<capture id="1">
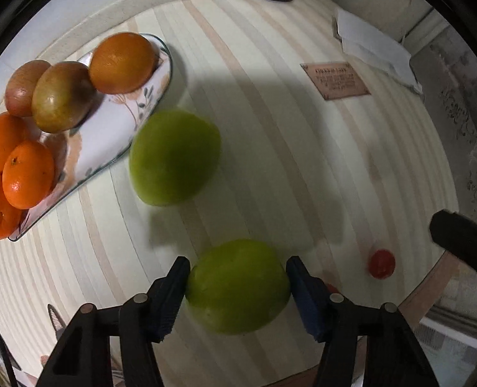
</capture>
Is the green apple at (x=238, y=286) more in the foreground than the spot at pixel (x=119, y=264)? Yes
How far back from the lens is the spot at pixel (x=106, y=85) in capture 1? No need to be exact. 4 inches
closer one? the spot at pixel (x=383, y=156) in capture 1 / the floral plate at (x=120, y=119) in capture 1 The floral plate at (x=120, y=119) in capture 1
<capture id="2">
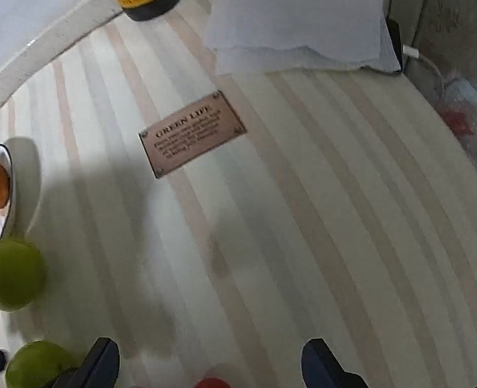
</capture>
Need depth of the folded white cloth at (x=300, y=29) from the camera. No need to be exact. 9 inches
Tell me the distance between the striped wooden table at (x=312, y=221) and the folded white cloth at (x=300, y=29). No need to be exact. 6 inches
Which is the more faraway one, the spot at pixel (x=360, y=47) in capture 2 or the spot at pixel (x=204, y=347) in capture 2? The spot at pixel (x=360, y=47) in capture 2
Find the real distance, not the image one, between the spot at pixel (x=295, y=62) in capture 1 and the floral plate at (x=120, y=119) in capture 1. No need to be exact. 7 inches
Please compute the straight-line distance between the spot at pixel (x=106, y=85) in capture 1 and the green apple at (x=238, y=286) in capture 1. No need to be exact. 7 inches
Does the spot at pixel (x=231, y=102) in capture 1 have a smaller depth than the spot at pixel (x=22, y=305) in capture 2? Yes
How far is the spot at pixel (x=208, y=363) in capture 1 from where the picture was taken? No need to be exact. 5 inches
